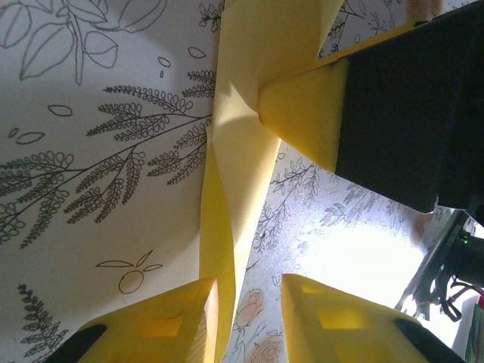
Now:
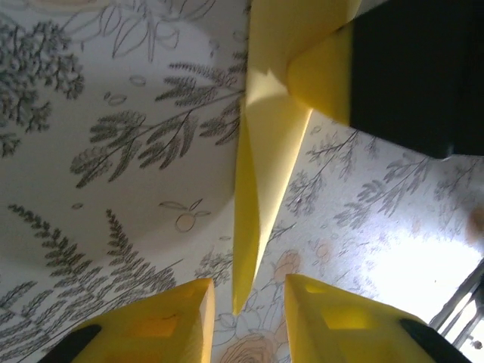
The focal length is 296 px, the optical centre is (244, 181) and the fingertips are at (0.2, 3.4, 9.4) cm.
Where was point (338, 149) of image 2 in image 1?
[302, 175]
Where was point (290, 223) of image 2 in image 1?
[253, 261]
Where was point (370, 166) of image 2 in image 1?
[332, 190]
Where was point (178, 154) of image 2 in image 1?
[120, 201]
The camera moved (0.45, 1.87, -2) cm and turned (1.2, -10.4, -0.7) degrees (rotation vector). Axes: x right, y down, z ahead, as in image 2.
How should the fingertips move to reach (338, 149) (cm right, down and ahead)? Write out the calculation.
Match in image 1: (302, 175)
Lens distortion: small
With the camera's turn undone = (302, 175) rotated by (-1.2, 10.4, 0.7) degrees = (361, 182)
Disparity in y = 182 - 149 = 33 px
Pixels from centre = 182 - 181 = 1 px
Depth = (focal length * move down - pixels from centre * move ahead) / disparity = (296 * 1.87 - 1 * (-2)) / 33 = (553.52 - (-2)) / 33 = 555.52 / 33 = 16.8 cm
Right of the camera = (x - centre x) * depth / focal length = (338 - 244) * 16.8 / 296 = 5.3 cm
Down from the camera = (y - centre y) * depth / focal length = (149 - 181) * 16.8 / 296 = -1.8 cm
Offset = (right, down, depth) - fingertips = (5.3, -1.8, 16.8) - (0.2, 3.4, 9.4) = (5.1, -5.2, 7.4) cm
Between the fingers? no
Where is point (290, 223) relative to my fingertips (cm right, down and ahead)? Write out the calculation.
Match in image 1: (253, 261)
Lens distortion: small
With the camera's turn undone = (253, 261) rotated by (-1.2, 10.4, 0.7) degrees = (307, 270)
Disparity in y = 270 - 223 = 47 px
Pixels from centre = 270 - 181 = 89 px
Depth = (focal length * move down - pixels from centre * move ahead) / disparity = (296 * 1.87 - 89 * (-2)) / 47 = (553.52 - (-178)) / 47 = 731.52 / 47 = 15.6 cm
Right of the camera = (x - centre x) * depth / focal length = (290 - 244) * 15.6 / 296 = 2.4 cm
Down from the camera = (y - centre y) * depth / focal length = (223 - 181) * 15.6 / 296 = 2.2 cm
Offset = (right, down, depth) - fingertips = (2.4, 2.2, 15.6) - (0.2, 3.4, 9.4) = (2.2, -1.2, 6.2) cm
Between the fingers? no
